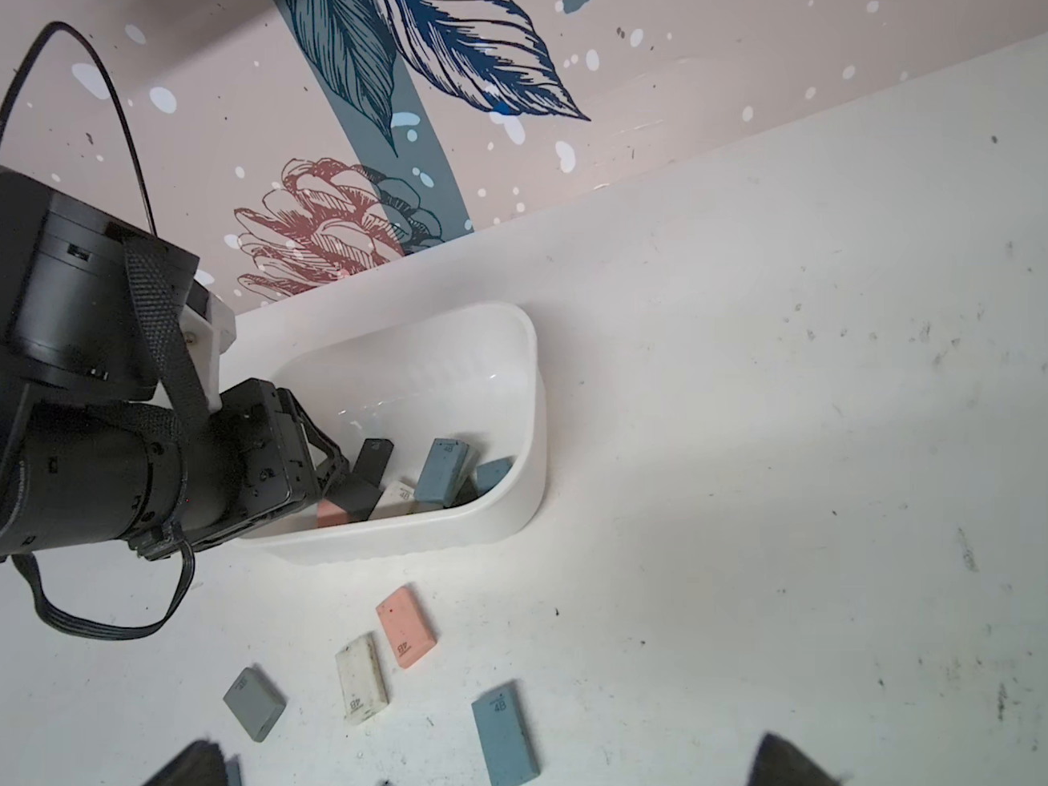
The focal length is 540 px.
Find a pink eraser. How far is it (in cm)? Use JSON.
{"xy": [409, 636], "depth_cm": 34.5}
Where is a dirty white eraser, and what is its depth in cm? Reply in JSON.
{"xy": [398, 496], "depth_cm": 40.2}
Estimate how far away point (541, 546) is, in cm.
35.1
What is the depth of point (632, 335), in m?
0.409
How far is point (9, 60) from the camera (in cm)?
50.5
